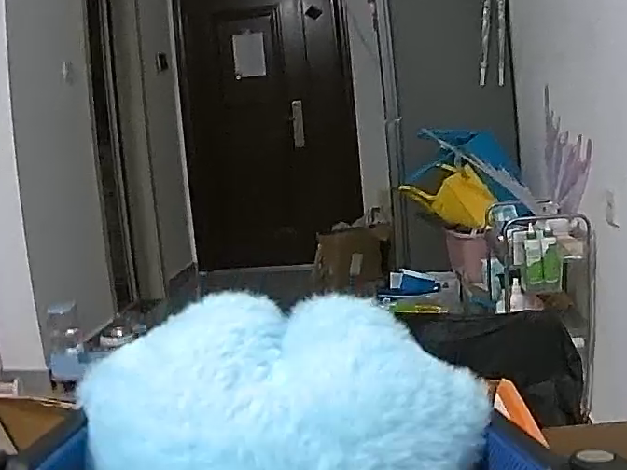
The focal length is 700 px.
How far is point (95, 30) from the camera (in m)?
3.56
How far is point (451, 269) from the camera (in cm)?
280.9
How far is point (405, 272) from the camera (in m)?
2.81
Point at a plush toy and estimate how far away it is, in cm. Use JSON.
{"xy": [280, 460], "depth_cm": 10.8}
